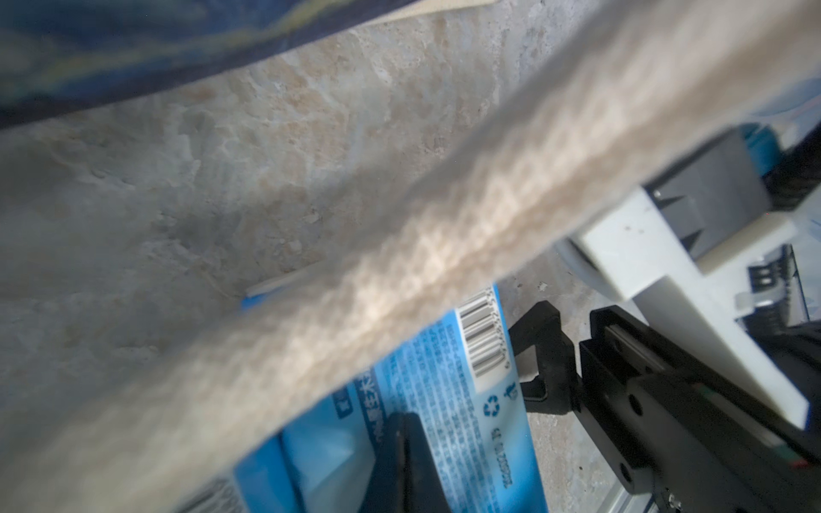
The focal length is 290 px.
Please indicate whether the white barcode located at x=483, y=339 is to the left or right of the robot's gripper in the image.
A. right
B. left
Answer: A. right
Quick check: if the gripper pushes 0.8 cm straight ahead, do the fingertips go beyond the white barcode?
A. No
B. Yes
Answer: A. No
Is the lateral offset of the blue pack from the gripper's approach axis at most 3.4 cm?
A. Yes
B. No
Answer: A. Yes
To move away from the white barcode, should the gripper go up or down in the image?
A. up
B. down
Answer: B. down
